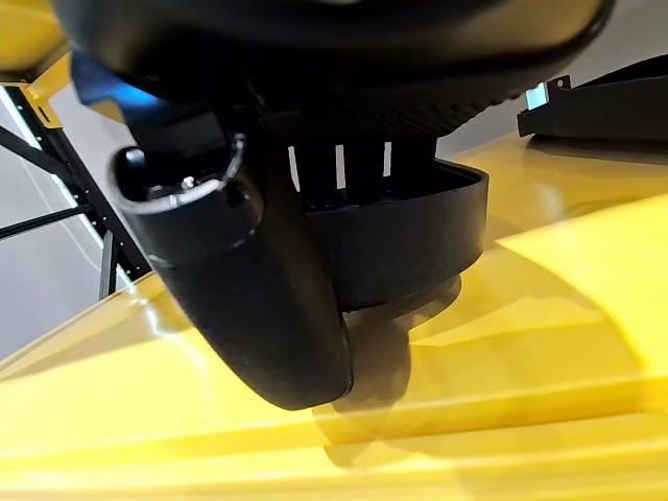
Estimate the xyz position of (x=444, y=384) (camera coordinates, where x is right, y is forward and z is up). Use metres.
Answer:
(0.032, 0.090, -0.036)

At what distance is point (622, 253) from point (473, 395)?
0.303ft

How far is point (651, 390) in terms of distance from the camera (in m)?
0.077

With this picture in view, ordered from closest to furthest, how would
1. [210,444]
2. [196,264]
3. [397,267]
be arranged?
1. [196,264]
2. [397,267]
3. [210,444]

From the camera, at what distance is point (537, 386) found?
3.18 inches

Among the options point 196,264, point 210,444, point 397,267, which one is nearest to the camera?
point 196,264

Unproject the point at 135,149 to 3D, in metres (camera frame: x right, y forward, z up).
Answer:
(-0.039, 0.062, 0.021)

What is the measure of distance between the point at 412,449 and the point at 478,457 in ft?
0.056

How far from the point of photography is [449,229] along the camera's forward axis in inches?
3.40

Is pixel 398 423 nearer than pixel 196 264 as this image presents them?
No

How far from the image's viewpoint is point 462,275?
0.448 ft

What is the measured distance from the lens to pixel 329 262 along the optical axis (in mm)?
79

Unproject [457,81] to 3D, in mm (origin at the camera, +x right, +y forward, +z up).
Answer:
(24, 61, 34)

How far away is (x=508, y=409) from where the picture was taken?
8.2 cm

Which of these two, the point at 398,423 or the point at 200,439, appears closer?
the point at 398,423

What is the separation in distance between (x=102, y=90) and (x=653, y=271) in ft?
0.544

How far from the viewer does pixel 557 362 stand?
8.5 cm

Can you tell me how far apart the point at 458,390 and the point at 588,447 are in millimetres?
30

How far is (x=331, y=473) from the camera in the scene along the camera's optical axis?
9.5 cm

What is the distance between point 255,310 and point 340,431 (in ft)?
0.189

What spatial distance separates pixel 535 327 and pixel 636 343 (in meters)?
0.025

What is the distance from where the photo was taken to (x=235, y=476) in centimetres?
11.2

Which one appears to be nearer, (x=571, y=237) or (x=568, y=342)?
(x=568, y=342)
